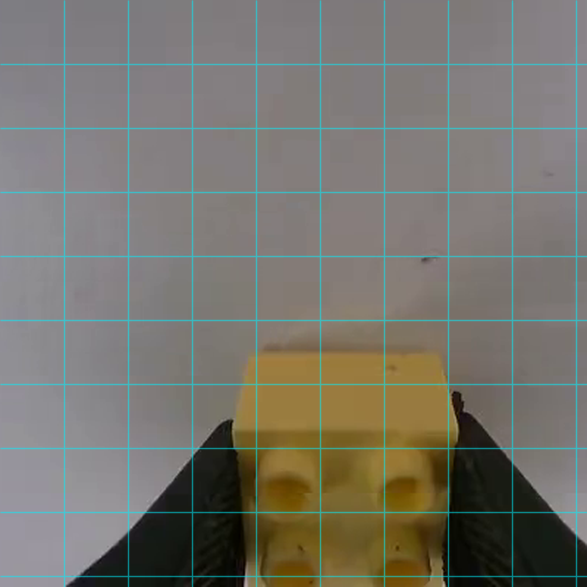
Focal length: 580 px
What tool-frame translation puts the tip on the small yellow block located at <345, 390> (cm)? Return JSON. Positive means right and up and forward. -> {"right_cm": 0.0, "up_cm": 1.3, "forward_cm": -0.1}
